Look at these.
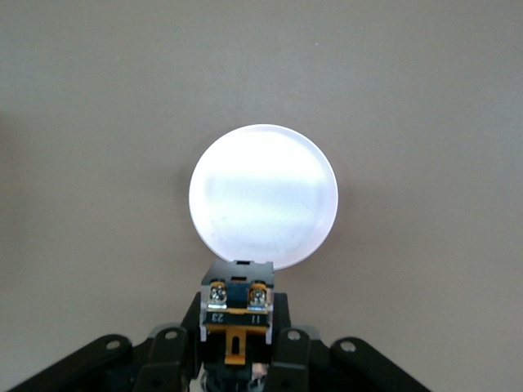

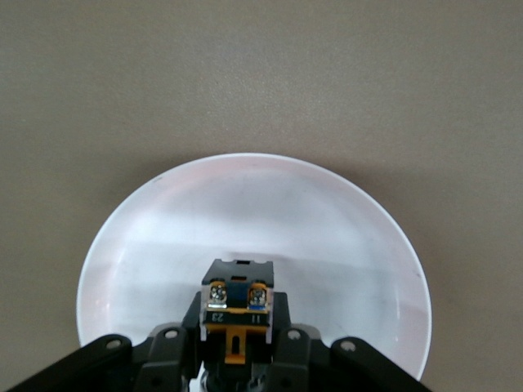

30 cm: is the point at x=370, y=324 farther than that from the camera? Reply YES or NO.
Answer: NO
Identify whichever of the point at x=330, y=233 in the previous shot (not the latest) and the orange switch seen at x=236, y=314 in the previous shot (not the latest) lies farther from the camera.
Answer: The point at x=330, y=233 in the previous shot (not the latest)
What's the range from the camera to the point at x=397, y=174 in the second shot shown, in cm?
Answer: 16.7 cm
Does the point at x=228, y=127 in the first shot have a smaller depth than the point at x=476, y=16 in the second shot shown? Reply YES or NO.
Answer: NO
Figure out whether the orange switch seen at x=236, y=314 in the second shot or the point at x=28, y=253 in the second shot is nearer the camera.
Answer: The orange switch seen at x=236, y=314 in the second shot
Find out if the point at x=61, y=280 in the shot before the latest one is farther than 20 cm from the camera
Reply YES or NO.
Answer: YES
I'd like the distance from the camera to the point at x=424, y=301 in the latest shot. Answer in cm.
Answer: 15.7 cm
